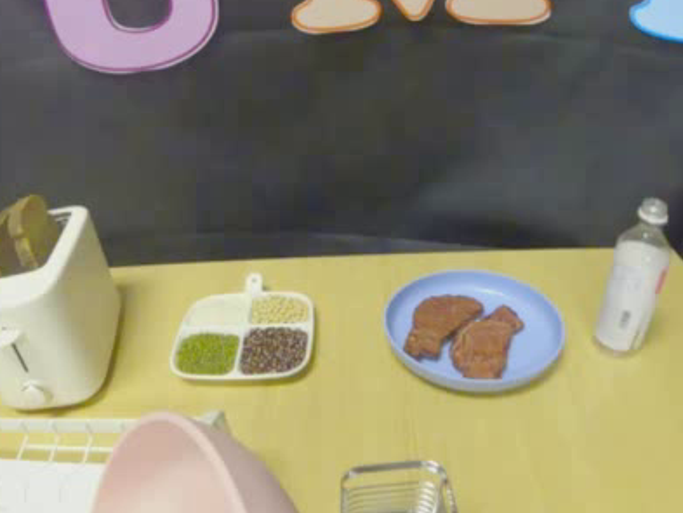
Tell me the distance between the camera and the spot at pixel (273, 176). Reply in plain English.
Answer: The spot at pixel (273, 176) is at a depth of 86.4 cm.
Tell me the distance between the camera and the spot at pixel (424, 256). Reply in plain English.
Answer: The spot at pixel (424, 256) is at a depth of 83.2 cm.
Tell me the distance between the camera and the spot at pixel (254, 383). Reply in plain English.
Answer: The spot at pixel (254, 383) is at a depth of 59.7 cm.
Tell me the distance between the camera and the spot at pixel (278, 334). Reply in plain English.
Answer: The spot at pixel (278, 334) is at a depth of 65.2 cm.
Tell me the distance between the camera and the spot at pixel (96, 385). Reply in plain English.
Answer: The spot at pixel (96, 385) is at a depth of 57.7 cm.
